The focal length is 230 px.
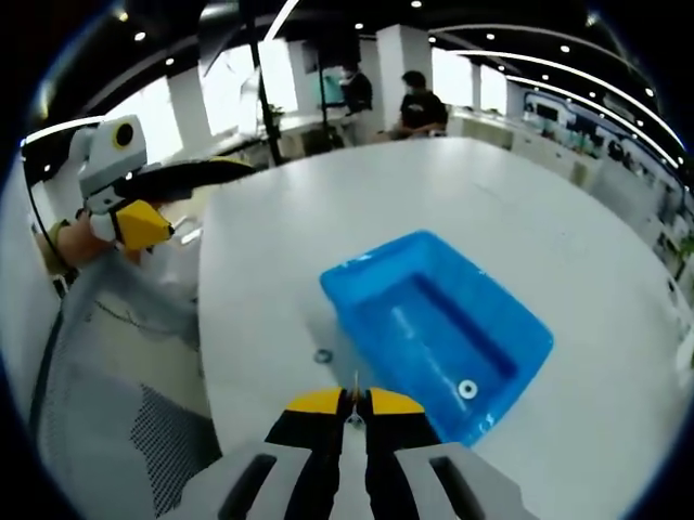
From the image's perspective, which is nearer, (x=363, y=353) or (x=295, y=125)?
(x=363, y=353)

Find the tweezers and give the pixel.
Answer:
(355, 391)

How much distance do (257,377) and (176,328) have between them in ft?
0.459

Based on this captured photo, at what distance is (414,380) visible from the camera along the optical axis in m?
0.169

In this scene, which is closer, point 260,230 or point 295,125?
point 260,230

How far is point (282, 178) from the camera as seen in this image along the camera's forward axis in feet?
1.799

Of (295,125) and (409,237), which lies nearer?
(409,237)

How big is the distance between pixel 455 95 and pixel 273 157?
201.42 inches

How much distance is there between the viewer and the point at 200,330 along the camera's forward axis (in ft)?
0.731

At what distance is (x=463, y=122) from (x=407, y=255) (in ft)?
10.405

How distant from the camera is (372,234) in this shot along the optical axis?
321mm

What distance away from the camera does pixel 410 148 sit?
671 mm

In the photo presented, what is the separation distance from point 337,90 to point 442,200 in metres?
1.653

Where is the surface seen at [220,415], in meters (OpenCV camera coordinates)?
(-0.118, 0.125, 0.153)

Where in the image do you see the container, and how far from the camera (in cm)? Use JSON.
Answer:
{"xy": [434, 326], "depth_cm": 20.2}

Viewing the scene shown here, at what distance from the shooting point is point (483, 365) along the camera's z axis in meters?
0.167

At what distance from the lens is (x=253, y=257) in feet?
1.016

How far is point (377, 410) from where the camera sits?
0.081 meters

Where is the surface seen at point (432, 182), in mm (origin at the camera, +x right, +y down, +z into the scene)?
(174, -203, 448)
